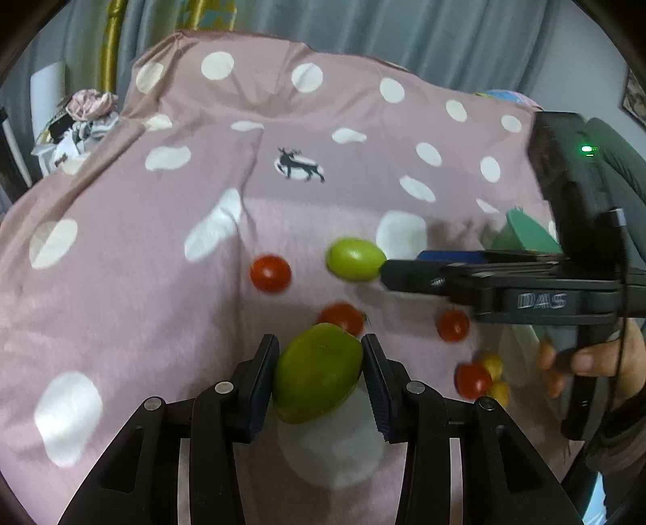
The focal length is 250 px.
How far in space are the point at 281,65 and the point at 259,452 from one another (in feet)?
1.890

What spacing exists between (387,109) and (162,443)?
2.034 ft

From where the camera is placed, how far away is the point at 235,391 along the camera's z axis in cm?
7.4

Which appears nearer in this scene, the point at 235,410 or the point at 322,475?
the point at 235,410

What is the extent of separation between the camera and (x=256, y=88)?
1.238 feet

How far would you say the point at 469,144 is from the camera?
492 millimetres

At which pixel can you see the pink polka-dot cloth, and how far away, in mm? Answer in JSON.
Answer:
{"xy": [121, 283], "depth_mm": 147}

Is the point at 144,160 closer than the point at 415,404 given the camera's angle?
No

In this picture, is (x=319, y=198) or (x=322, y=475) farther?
(x=319, y=198)

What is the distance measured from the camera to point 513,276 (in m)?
0.075

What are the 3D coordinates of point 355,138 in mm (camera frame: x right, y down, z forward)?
(68, -267, 429)

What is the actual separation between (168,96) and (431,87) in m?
0.621

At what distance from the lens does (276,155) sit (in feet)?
1.071

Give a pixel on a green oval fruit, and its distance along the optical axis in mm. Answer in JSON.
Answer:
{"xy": [318, 374], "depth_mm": 91}

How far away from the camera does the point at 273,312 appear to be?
0.172 metres

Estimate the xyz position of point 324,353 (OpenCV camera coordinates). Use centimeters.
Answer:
(0.1, 3.1, 9.7)

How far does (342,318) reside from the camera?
155 millimetres

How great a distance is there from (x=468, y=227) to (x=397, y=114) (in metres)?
0.365

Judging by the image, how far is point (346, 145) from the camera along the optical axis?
0.410 meters
